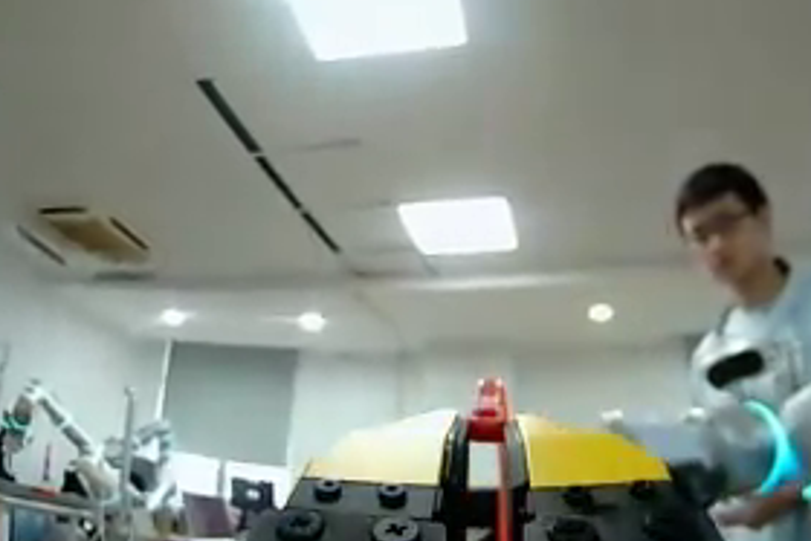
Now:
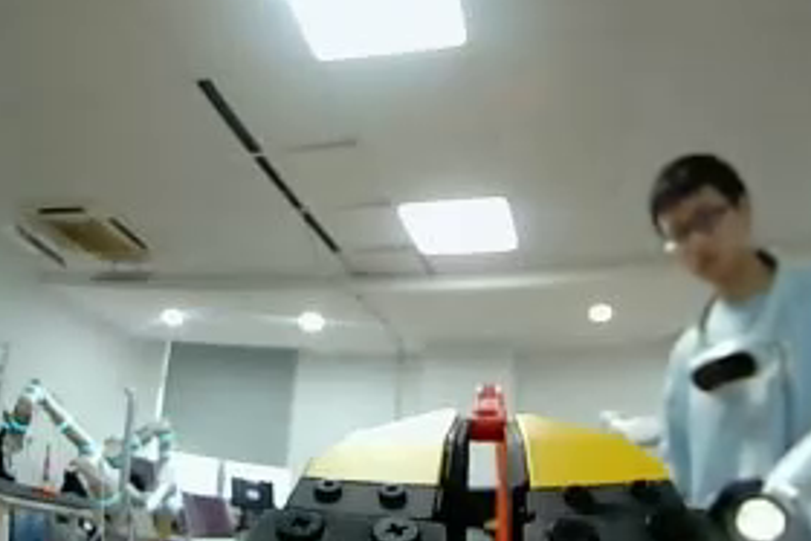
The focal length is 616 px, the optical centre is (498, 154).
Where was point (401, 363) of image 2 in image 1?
[401, 362]
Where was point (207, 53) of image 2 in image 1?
[206, 53]
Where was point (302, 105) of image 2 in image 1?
[303, 106]
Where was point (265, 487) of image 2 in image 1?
[265, 487]
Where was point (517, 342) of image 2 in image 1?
[516, 343]
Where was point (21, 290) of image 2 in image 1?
[22, 290]
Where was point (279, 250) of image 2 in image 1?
[280, 250]
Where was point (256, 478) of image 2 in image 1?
[256, 478]
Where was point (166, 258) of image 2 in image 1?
[167, 259]
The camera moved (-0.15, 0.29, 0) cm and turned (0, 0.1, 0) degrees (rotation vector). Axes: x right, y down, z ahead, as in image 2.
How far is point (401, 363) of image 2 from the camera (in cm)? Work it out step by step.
In image 1: (401, 362)
Lens distortion: too large to triangulate
Estimated depth ≈ 555.1 cm
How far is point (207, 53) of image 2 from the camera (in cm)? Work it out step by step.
In image 1: (206, 53)
Lens distortion: too large to triangulate
Estimated depth ≈ 227.8 cm
